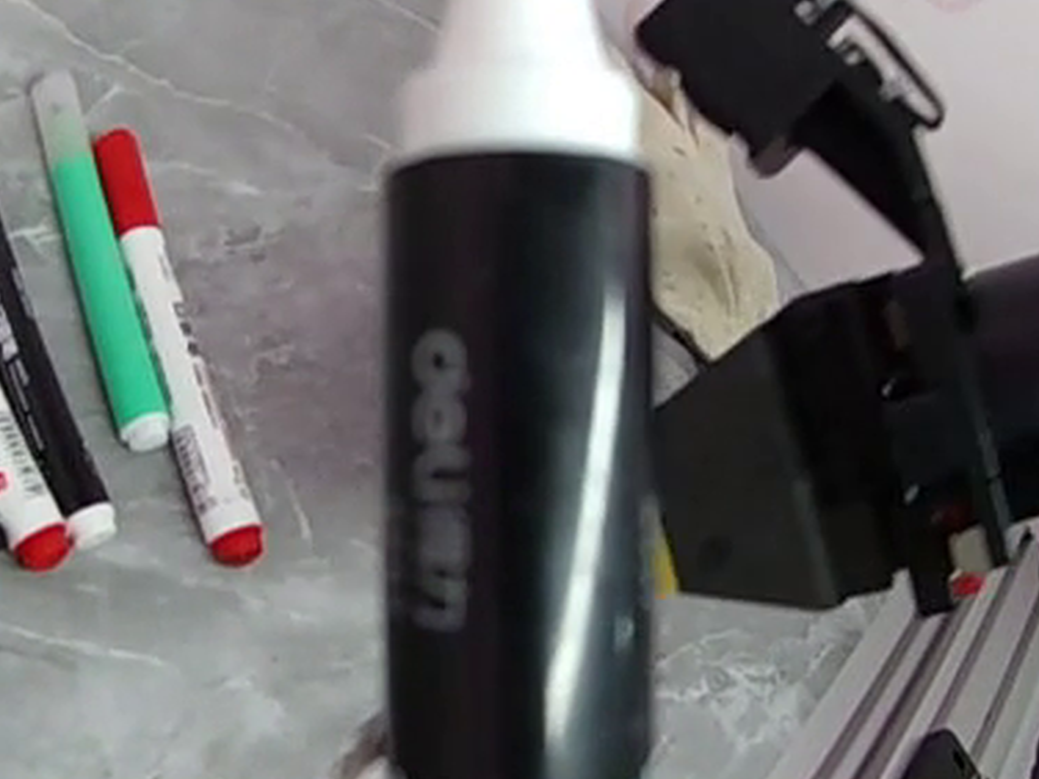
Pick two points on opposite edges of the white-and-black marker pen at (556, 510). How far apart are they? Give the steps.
Physical size ≈ 1.2 cm
Opposite edges: (391, 512), (645, 510)
Size in pixels = sqrt((645 - 391)^2 + (512 - 510)^2) = 254 px
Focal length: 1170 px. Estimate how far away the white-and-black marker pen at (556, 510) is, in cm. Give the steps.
Depth = focal length * physical size / size in pixels = 1170 * 1.2 / 254 = 5.5 cm
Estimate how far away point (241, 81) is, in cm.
41.3
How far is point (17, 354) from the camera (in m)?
0.292
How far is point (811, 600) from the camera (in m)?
0.235
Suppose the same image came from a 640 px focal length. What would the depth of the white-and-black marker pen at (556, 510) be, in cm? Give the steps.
Depth = focal length * physical size / size in pixels = 640 * 1.2 / 254 = 3.0 cm
